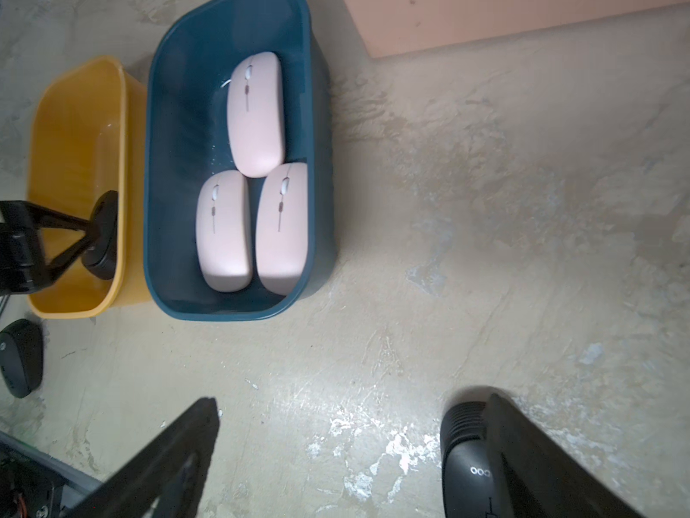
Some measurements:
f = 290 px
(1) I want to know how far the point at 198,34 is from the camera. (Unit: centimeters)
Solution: 26.5
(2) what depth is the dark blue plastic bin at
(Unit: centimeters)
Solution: 27.3
